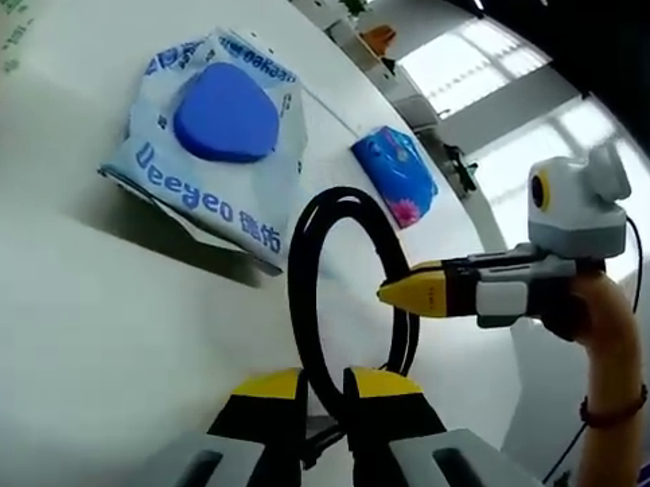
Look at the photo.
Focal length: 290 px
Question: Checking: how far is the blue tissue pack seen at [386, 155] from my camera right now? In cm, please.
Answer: 34.8 cm.

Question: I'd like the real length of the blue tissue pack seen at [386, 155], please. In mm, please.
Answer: Around 128 mm, longest side.

